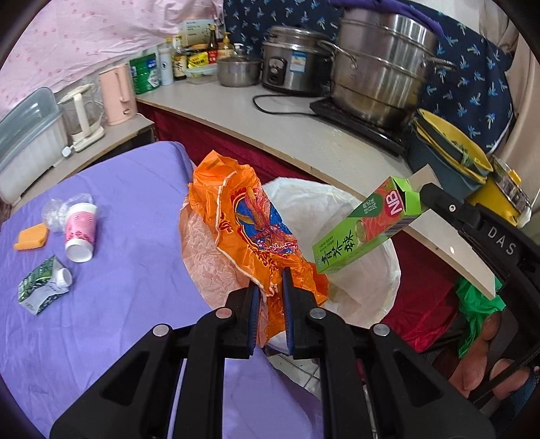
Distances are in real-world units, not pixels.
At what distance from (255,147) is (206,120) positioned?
0.16 metres

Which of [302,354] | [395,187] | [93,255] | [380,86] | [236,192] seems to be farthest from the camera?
[380,86]

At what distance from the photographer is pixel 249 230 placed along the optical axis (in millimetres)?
113

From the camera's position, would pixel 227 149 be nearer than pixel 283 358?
Yes

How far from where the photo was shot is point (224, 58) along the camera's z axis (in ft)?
2.06

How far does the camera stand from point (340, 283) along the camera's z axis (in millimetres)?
410

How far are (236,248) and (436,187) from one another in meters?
0.16

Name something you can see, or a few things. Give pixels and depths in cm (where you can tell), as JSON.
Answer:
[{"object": "thin white plastic bag", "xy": [368, 287], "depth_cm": 30.4}, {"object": "long green cardboard carton", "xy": [368, 226], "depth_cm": 17.6}, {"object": "crinkled orange plastic snack bag", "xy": [246, 226], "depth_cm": 11.2}, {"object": "tipped pink paper cup", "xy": [80, 233]}, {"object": "crushed green drink carton", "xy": [42, 285]}]

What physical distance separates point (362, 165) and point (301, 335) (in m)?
0.41

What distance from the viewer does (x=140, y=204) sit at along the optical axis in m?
0.33

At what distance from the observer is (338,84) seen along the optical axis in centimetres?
44.6

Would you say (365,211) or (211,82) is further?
(211,82)

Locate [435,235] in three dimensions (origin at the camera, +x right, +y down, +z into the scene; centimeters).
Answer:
(30.6, 3.1, 29.4)

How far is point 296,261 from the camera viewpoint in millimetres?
125

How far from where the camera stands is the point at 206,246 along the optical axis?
115 mm

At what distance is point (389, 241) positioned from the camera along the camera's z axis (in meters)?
0.29

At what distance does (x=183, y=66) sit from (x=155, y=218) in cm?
88.6

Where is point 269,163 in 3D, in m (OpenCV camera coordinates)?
(-0.004, -0.132, 0.478)
